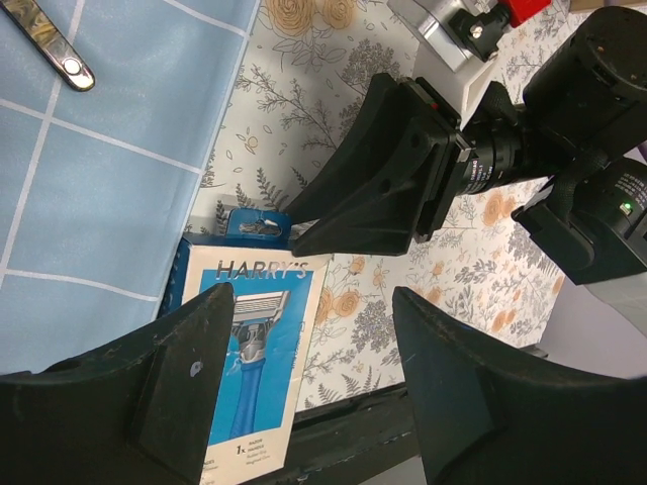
If I'm looking through this camera, how far away is pixel column 289, row 111? 28.2cm
Let me know the depth of pixel column 427, row 175. 22.6cm
camera to pixel column 91, row 356 distance pls 8.1cm
From this vantage point, how far off is pixel column 194, row 76? 22.5cm
How far from the camera would you say pixel column 185, row 46 is? 22.0cm
At what distance from the camera does pixel column 464, row 169 appear? 23.1cm
